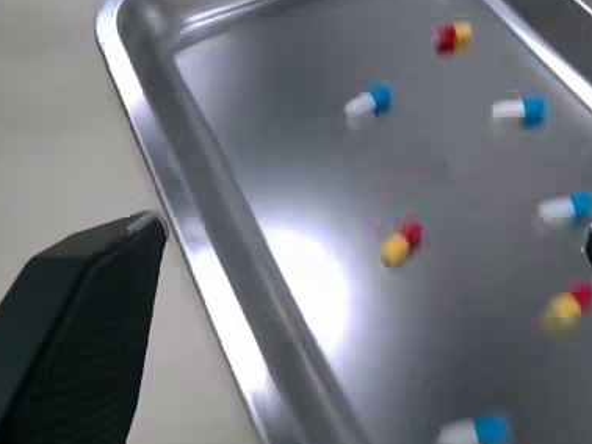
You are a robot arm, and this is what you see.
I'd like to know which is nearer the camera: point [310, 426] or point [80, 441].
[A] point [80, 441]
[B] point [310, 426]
[A]

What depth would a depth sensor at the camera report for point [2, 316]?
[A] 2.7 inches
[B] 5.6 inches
[A]

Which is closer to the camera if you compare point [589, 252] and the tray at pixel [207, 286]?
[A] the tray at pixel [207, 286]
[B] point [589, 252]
[B]

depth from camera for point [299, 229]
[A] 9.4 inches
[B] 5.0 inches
[A]

